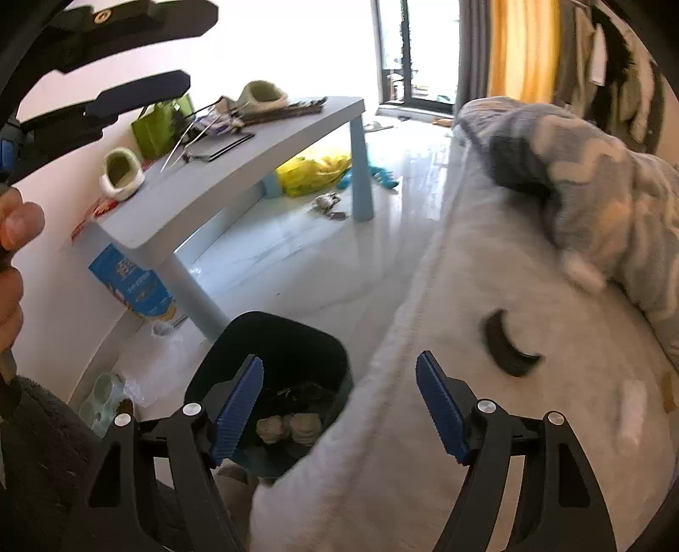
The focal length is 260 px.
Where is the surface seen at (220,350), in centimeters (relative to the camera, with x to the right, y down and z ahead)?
(-19.3, 10.5, 38.8)

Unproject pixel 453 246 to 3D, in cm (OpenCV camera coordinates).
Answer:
(12.1, -4.3, 25.4)

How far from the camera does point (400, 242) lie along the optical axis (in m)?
0.87

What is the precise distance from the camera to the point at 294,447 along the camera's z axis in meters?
0.48

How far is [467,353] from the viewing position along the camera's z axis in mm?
166

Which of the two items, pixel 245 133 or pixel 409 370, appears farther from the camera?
pixel 245 133

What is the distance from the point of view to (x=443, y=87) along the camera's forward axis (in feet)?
5.08

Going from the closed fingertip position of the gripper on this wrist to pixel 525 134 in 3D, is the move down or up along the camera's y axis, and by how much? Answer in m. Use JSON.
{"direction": "up", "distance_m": 0.186}

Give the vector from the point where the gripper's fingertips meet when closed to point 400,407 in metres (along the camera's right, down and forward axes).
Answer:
(0.040, 0.043, 0.027)

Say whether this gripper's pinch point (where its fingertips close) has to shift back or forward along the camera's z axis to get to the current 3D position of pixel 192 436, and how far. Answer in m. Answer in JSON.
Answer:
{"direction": "back", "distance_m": 0.073}

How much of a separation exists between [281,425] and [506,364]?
0.49 m

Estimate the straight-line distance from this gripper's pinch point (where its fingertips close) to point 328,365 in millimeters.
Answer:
326

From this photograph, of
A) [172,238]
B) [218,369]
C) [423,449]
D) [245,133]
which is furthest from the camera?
[245,133]

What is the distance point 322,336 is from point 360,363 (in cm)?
29.5

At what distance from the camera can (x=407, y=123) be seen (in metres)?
1.66

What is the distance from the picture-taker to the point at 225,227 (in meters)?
1.02

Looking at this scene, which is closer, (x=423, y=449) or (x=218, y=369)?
(x=423, y=449)

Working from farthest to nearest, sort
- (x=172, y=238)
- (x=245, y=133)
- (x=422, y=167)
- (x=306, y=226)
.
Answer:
1. (x=422, y=167)
2. (x=306, y=226)
3. (x=245, y=133)
4. (x=172, y=238)

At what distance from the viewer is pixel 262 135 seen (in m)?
0.47

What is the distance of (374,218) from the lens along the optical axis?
3.136 ft

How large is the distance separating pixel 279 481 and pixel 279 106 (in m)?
0.71

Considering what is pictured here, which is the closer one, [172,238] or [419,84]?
[172,238]

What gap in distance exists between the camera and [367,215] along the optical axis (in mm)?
943

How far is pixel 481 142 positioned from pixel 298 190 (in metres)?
0.88

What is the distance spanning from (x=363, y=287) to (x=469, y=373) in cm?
61.3

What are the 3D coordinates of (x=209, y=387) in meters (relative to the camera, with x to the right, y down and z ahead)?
(-0.214, 0.166, 0.371)

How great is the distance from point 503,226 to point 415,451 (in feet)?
0.80
